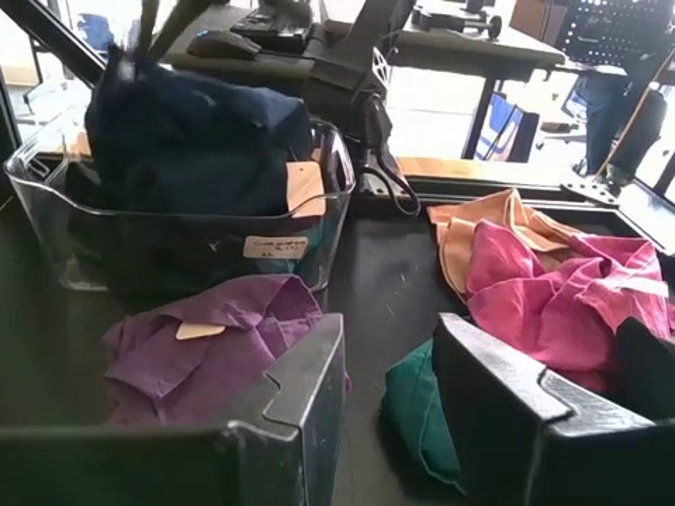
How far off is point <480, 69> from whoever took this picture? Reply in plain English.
Maybe 33.4 inches.
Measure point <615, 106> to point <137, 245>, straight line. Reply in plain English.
Around 107.2 inches, point to point.
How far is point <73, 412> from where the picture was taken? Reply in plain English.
11.2 inches or so.
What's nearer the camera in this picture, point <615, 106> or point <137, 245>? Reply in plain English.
Closer: point <137, 245>
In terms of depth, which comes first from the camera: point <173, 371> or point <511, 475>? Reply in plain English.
That would be point <511, 475>.
